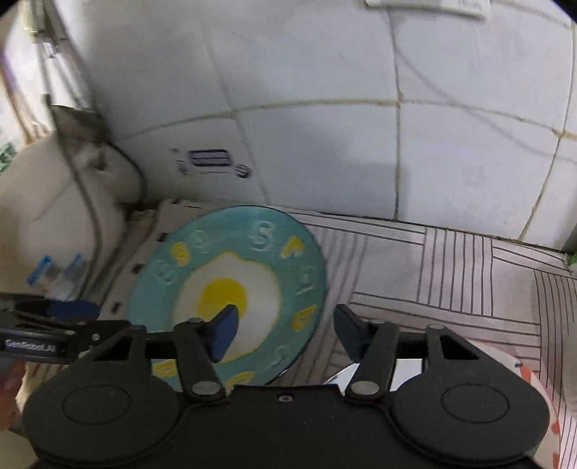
Would pixel (x=249, y=158) be more than 50 centimetres from the camera in this shot?

no

How far is pixel (x=496, y=190) from me, looking through this camera in cm?

18.8 centimetres

If I'm looking through this camera, how far away is pixel (x=462, y=316) in cm?

18.3 centimetres

Less than 41 centimetres between the lens and pixel (x=463, y=183)?

yes

depth of pixel (x=488, y=313)
I need it in cm.

17.6 centimetres

how far away is pixel (x=406, y=299) from the camera in this shot
I need it in cm.

20.8 centimetres

How far away does pixel (x=145, y=44) sit from the point where this was shot in cm?

18.6 centimetres

Pixel (x=463, y=183) and pixel (x=488, y=313): distance in cm?

11.9 centimetres

